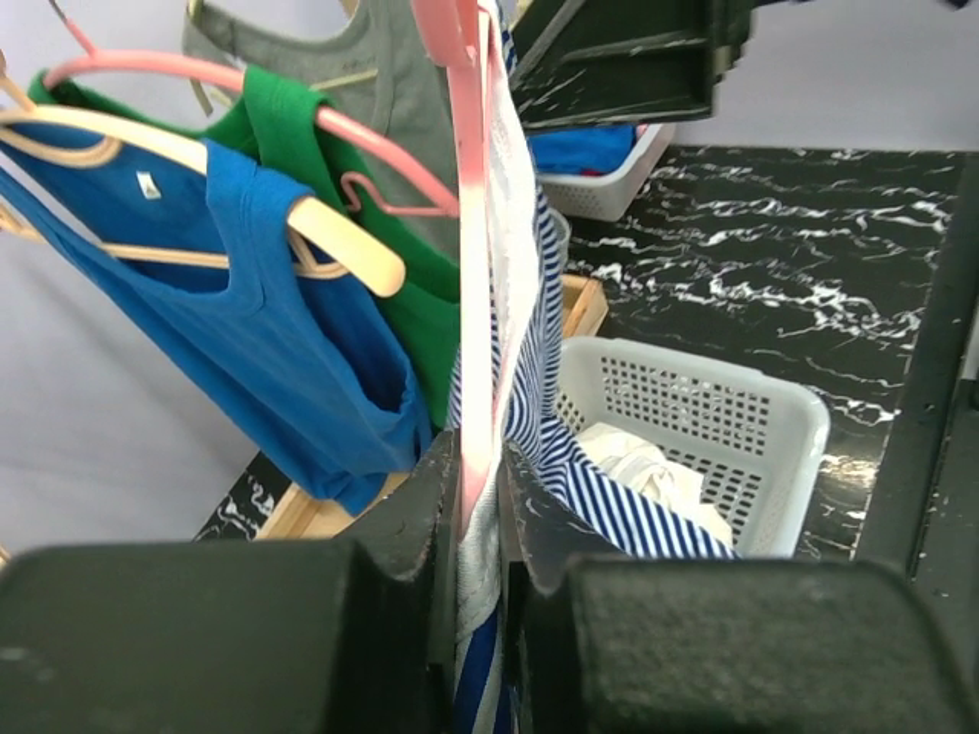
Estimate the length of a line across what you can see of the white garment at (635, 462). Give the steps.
True size ≈ 14.4 cm
Opposite edges: (581, 432), (717, 509)
Size in the image = √((717 - 581)² + (509 - 432)²) = 156 px
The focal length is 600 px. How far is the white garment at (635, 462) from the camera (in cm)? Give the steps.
Depth = focal length · true size / size in the image = 600 · 14.4 / 156 = 55.4 cm
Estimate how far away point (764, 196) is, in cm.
76.8
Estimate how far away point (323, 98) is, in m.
0.320
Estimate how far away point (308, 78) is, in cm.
50.5
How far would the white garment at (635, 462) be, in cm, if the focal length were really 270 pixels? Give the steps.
Depth = focal length · true size / size in the image = 270 · 14.4 / 156 = 24.9 cm
